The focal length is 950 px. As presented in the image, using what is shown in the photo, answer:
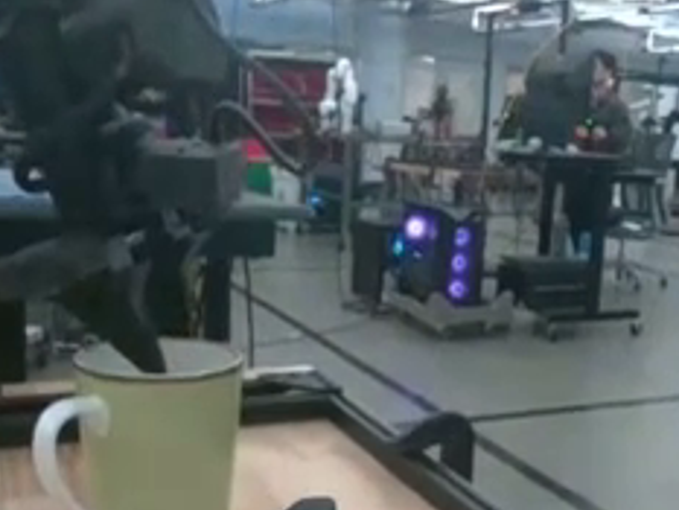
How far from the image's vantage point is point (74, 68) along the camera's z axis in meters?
0.533

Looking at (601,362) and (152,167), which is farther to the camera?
(601,362)

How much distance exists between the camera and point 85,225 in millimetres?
549

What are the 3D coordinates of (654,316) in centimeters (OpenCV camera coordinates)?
(182.6, 35.2, 533.2)

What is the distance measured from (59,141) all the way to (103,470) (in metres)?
0.182

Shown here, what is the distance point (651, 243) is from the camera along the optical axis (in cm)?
635.9

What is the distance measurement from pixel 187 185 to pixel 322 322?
4602 mm

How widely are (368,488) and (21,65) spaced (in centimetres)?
35.3

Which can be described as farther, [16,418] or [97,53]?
[16,418]

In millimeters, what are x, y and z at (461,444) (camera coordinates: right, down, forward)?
(97, 149, 728)

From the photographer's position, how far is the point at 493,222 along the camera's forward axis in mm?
5423

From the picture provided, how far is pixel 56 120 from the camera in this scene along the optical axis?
1.777 ft

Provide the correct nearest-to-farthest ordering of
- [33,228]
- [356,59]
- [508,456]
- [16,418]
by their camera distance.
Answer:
[16,418] < [33,228] < [508,456] < [356,59]

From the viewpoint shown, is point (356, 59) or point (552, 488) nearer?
point (552, 488)

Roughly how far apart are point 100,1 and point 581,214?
4.799 meters

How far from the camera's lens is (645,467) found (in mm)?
3081

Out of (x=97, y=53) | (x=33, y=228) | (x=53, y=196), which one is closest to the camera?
(x=97, y=53)

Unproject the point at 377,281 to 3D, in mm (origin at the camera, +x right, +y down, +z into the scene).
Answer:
(226, 158, 5422)

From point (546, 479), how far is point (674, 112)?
133.59 inches

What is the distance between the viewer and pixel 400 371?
4.213m

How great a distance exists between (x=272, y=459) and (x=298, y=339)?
399.2cm

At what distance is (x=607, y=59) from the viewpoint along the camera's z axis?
5.071 m

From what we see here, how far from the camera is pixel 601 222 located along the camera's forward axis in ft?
16.569
